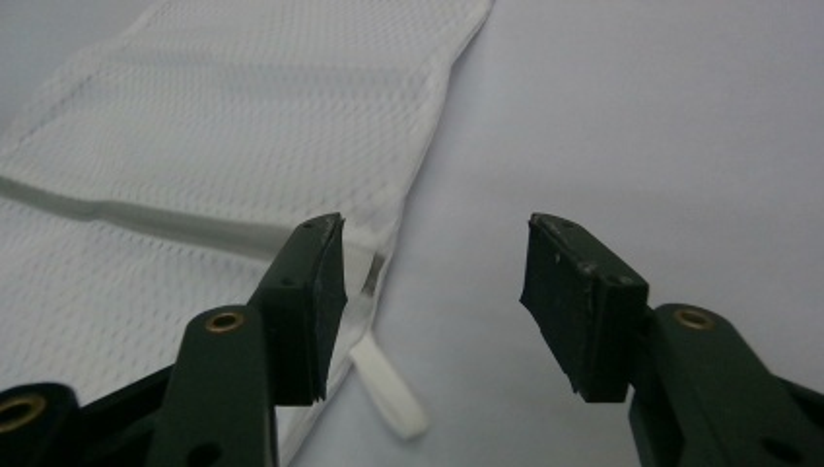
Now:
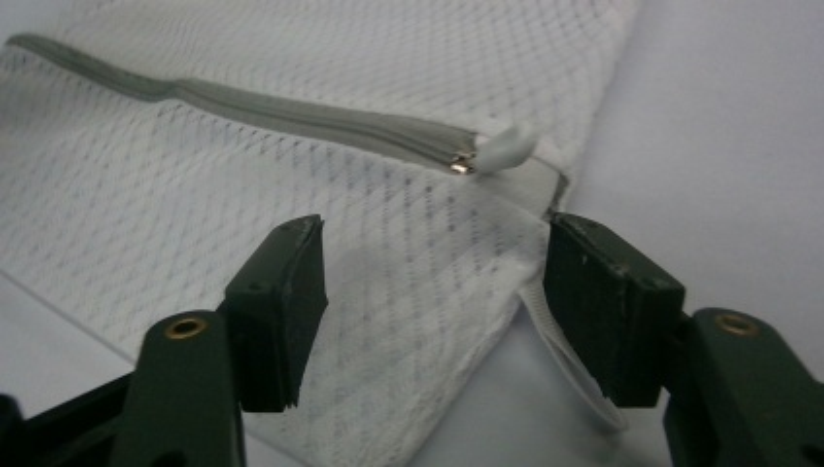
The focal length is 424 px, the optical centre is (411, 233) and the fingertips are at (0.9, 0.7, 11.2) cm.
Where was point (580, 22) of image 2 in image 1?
[405, 114]
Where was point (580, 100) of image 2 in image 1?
[396, 187]
